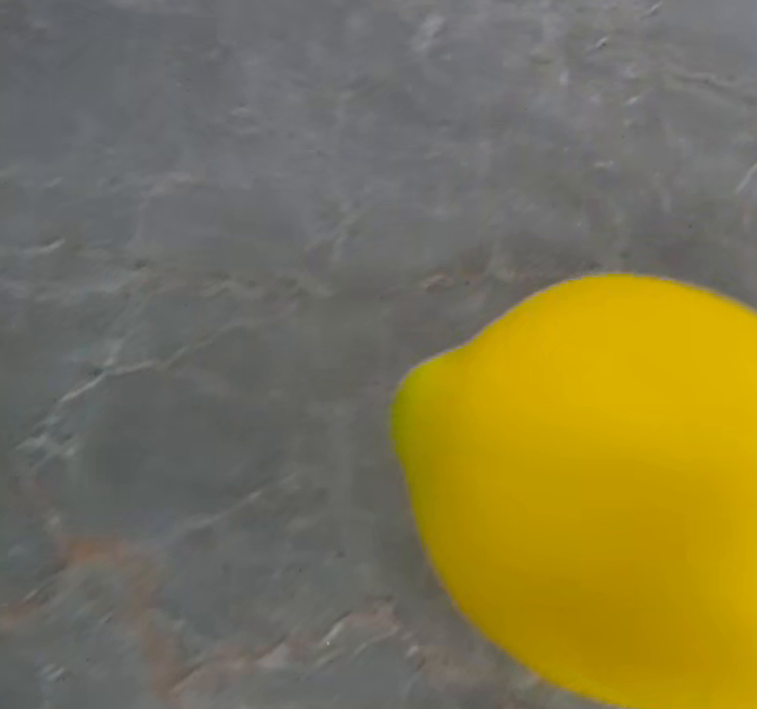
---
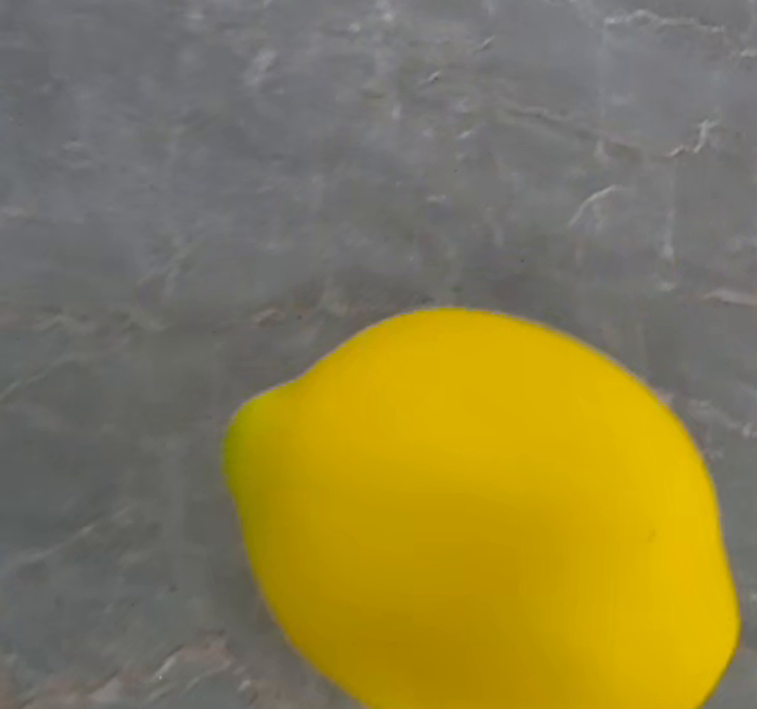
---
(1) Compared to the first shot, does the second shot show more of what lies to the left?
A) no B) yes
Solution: A
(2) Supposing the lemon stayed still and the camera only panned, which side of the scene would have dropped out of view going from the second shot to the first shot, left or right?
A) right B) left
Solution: A
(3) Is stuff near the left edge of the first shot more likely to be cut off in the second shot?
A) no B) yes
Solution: B
